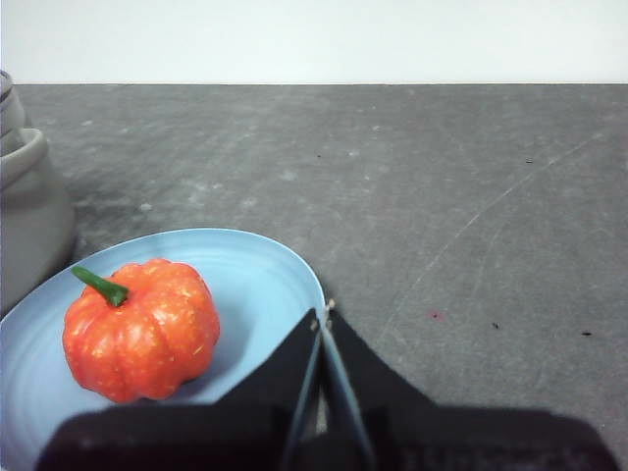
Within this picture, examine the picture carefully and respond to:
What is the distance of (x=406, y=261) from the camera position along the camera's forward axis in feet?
1.114

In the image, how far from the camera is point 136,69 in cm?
79.9

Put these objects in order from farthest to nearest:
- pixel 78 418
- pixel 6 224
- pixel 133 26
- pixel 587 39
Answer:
1. pixel 133 26
2. pixel 587 39
3. pixel 6 224
4. pixel 78 418

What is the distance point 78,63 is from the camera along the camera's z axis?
81.5cm

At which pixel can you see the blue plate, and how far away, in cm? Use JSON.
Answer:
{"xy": [255, 269], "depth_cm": 33.1}

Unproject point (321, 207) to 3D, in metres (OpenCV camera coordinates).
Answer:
(-0.001, -0.025, 0.413)

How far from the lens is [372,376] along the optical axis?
0.291 ft

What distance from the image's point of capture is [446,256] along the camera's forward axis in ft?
1.118

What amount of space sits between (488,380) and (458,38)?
571mm

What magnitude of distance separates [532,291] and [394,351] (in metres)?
0.109

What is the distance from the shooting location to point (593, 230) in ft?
1.168

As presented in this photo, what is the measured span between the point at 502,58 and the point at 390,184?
37.4cm

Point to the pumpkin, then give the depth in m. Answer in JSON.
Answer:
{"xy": [143, 329], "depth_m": 0.221}

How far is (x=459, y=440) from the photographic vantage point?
0.174 feet

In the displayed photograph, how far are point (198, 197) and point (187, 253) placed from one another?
0.111 metres

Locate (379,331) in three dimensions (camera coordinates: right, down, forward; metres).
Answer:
(0.037, 0.062, 0.284)

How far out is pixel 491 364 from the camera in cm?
25.7

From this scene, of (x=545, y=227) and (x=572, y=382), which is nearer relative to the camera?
(x=572, y=382)

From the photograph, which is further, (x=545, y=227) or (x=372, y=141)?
(x=372, y=141)
